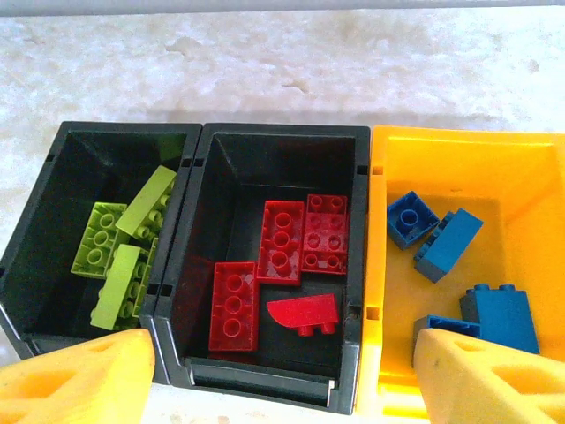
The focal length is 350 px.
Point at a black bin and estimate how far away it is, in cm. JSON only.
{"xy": [248, 165], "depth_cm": 28.5}
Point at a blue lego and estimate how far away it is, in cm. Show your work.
Position in the image: (457, 229)
Edge pixels: (424, 274), (469, 213)
Span in the image = sqrt((469 - 424)^2 + (274 - 213)^2) = 76 px
Real span ≈ 5.4 cm
Depth = focal length * real span / span in the image = 350 * 5.4 / 76 = 24.9 cm
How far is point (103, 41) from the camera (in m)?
0.430
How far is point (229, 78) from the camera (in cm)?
37.6
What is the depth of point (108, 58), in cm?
41.6
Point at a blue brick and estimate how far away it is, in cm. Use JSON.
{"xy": [500, 311], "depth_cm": 22.0}
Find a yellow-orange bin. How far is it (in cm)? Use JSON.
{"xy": [505, 177], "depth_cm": 25.1}
